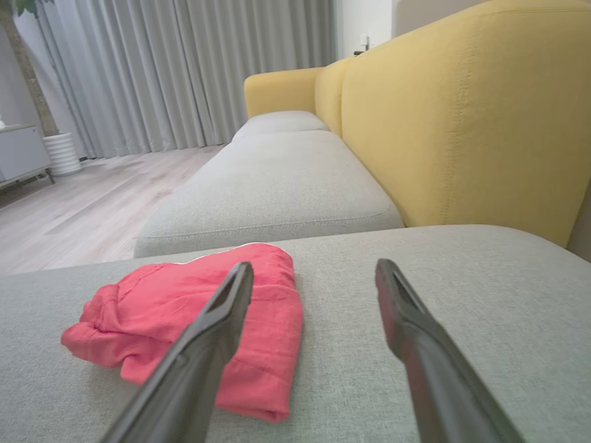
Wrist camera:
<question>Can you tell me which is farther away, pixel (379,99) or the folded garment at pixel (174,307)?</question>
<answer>Pixel (379,99) sits farther back.</answer>
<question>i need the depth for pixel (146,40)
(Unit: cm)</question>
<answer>I'd estimate 315.9 centimetres.</answer>
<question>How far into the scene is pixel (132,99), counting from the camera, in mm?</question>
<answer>Depth: 3348 millimetres.</answer>
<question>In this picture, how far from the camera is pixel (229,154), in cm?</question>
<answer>I'd estimate 109.5 centimetres.</answer>
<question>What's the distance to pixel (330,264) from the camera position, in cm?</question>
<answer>35.0 centimetres from the camera.</answer>
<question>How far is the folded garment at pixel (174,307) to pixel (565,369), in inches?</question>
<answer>About 11.4 inches.</answer>
